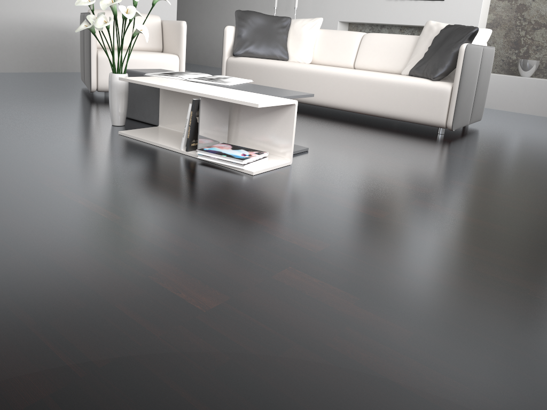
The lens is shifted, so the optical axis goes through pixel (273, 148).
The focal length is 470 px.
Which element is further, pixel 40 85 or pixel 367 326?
pixel 40 85

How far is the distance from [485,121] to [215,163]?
121 inches

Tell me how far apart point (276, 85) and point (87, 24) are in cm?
195

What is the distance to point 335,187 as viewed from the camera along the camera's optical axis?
1.99 meters

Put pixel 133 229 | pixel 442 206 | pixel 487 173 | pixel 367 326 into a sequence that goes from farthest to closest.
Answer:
pixel 487 173
pixel 442 206
pixel 133 229
pixel 367 326

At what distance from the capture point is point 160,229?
1.43 metres

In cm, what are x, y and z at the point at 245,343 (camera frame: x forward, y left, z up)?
(94, 5, -39)

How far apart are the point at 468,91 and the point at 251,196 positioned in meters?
2.31

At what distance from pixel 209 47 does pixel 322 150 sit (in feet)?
19.4

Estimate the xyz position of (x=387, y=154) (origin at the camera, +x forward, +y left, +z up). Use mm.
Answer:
(2667, -644, -34)

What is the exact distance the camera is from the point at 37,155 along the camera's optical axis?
6.85 ft

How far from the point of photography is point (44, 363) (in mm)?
835

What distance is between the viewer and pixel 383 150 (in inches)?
109

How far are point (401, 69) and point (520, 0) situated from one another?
2299 mm

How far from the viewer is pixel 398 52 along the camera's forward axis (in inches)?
161

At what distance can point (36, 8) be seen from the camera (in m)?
5.01

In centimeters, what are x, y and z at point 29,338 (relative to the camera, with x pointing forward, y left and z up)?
(90, 47, -36)

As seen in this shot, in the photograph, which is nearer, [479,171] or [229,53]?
[479,171]

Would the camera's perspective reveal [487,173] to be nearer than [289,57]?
Yes

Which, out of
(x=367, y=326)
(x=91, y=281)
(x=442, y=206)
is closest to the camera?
(x=367, y=326)

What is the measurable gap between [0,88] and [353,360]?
12.7 ft

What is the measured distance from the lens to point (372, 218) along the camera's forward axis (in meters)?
1.67

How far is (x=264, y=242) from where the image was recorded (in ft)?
4.59
